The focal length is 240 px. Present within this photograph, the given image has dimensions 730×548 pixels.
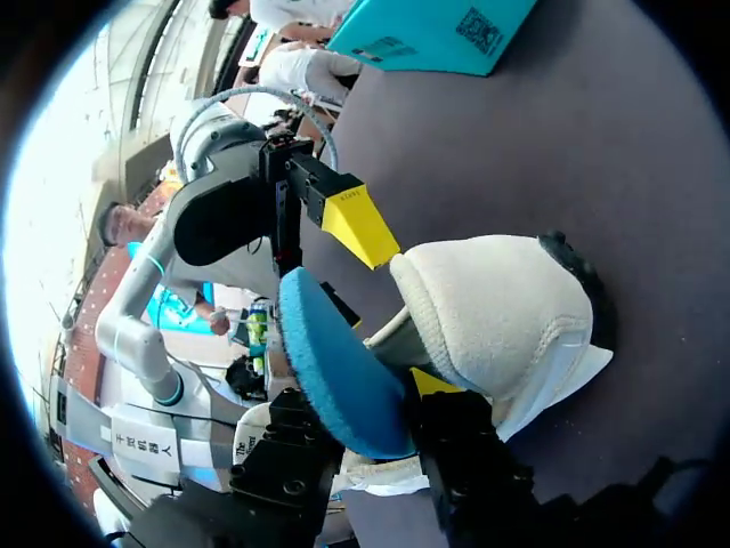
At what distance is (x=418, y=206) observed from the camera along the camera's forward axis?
0.825 ft

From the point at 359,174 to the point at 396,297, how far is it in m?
0.255

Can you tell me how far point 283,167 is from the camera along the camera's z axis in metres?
0.123

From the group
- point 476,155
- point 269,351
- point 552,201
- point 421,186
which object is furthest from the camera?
point 269,351

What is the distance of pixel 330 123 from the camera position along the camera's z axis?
2024 millimetres

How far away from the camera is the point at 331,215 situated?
10.9 centimetres

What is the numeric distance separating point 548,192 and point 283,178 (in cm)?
17.3

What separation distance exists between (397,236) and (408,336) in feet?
0.579

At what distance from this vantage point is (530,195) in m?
0.139

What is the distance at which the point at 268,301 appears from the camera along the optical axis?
2085 millimetres

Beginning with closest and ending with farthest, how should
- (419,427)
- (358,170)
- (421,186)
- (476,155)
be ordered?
(419,427) → (476,155) → (421,186) → (358,170)

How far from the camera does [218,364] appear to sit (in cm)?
206.2

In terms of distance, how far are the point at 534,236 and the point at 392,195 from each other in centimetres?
19.9

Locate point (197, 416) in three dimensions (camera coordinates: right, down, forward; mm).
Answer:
(-526, 386, 452)

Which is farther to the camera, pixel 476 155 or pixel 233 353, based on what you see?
pixel 233 353

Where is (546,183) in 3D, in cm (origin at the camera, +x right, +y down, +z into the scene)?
(11.4, -6.7, 12.7)

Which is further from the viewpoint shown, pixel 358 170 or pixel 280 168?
pixel 358 170

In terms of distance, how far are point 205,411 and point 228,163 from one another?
695 mm

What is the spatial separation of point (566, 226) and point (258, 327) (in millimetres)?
2167

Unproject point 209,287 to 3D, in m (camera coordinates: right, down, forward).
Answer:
(-1.207, 0.043, 1.369)

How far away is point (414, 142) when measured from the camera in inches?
10.46

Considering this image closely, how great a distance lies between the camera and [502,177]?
0.160 m
